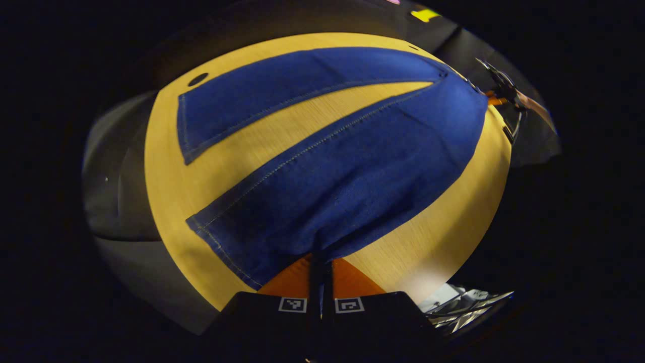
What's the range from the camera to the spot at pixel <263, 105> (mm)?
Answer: Roughly 175 mm.
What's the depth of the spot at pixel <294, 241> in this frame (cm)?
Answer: Roughly 14.7 cm.
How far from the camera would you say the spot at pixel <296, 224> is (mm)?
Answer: Roughly 151 mm.
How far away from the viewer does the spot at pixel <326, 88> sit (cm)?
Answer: Roughly 19.1 cm.
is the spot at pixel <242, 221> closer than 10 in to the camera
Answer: Yep.
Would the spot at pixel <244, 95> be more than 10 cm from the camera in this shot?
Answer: Yep.
